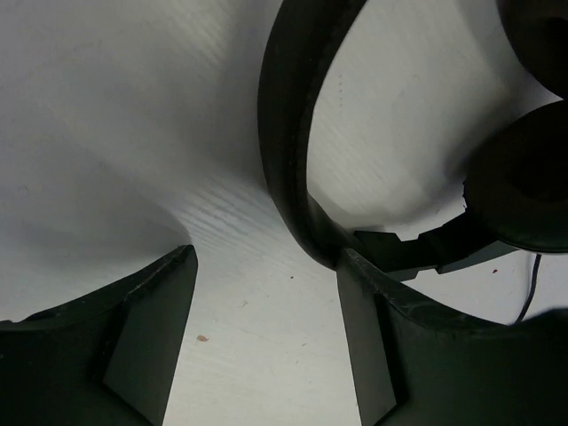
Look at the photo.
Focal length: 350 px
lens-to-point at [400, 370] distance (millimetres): 71
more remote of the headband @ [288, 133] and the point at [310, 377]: point at [310, 377]
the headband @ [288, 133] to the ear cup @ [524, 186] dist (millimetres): 120
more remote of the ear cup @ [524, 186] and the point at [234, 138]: ear cup @ [524, 186]
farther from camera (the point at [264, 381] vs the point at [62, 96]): point at [264, 381]
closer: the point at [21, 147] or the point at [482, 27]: point at [21, 147]
